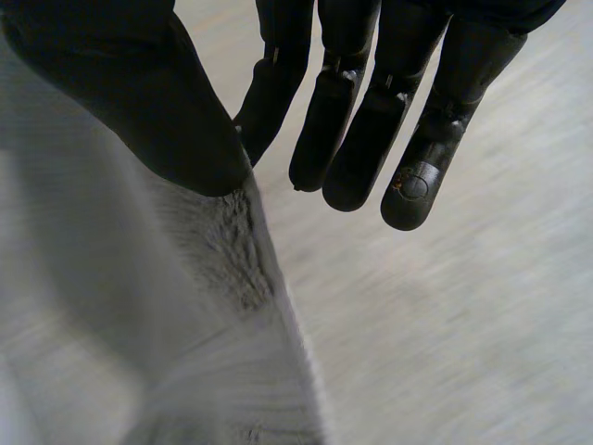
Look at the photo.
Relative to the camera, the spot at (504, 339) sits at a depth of two hundred eighty-six millimetres.
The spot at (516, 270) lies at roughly two hundred ninety-four millimetres from the camera.
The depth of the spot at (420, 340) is two hundred eighty-two millimetres.
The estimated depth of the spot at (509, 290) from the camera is two hundred ninety-one millimetres.
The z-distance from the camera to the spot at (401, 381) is two hundred seventy-seven millimetres.
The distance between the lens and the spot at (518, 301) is two hundred ninety millimetres.
